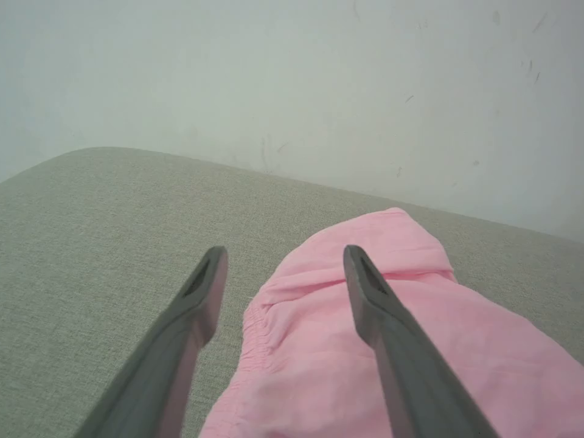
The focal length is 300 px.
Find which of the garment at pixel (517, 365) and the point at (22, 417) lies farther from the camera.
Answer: garment at pixel (517, 365)
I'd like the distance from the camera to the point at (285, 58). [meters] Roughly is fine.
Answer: 0.50
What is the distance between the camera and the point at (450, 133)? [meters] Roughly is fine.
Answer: 0.51
